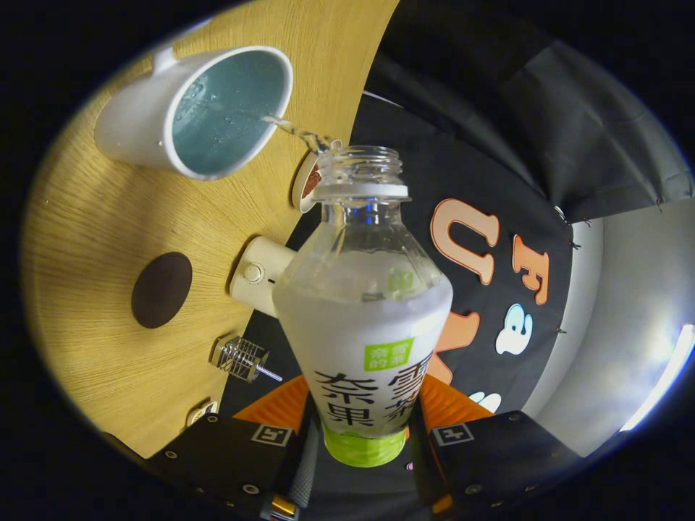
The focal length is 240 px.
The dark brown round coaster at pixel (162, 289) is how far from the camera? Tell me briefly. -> The dark brown round coaster at pixel (162, 289) lies at roughly 8.0 inches from the camera.
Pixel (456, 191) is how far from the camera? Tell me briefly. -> Pixel (456, 191) lies at roughly 29.9 inches from the camera.
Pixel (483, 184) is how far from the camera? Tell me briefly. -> Pixel (483, 184) lies at roughly 31.3 inches from the camera.
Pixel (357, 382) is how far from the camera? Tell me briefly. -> Pixel (357, 382) lies at roughly 2.8 inches from the camera.
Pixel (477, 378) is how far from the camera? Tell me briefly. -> Pixel (477, 378) lies at roughly 25.6 inches from the camera.
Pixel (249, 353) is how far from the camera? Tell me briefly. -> Pixel (249, 353) lies at roughly 17.6 inches from the camera.
